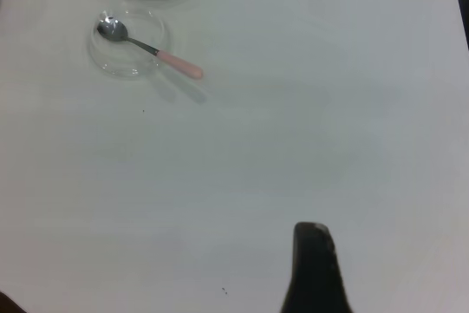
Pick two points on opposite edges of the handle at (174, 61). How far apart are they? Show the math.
Physical span ≈ 5.3 cm
Edges: (157, 53), (202, 75)
Span in pixels = √((202 - 157)² + (75 - 53)²) = 50 px
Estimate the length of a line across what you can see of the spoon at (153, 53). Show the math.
Physical span ≈ 12.2 cm
Edges: (100, 22), (197, 79)
Span in pixels = √((197 - 100)² + (79 - 22)²) = 113 px
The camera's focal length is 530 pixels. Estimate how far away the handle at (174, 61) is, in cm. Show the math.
Depth = focal length × physical span / span in pixels = 530 × 5.3 / 50 = 56.2 cm
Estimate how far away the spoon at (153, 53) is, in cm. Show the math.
Depth = focal length × physical span / span in pixels = 530 × 12.2 / 113 = 57.2 cm
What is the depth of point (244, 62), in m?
0.54
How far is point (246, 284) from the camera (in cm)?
43.8
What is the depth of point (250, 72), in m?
0.54
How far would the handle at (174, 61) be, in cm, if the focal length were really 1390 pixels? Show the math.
Depth = focal length × physical span / span in pixels = 1390 × 5.3 / 50 = 147.3 cm
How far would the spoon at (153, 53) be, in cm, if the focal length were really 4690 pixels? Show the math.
Depth = focal length × physical span / span in pixels = 4690 × 12.2 / 113 = 506.4 cm
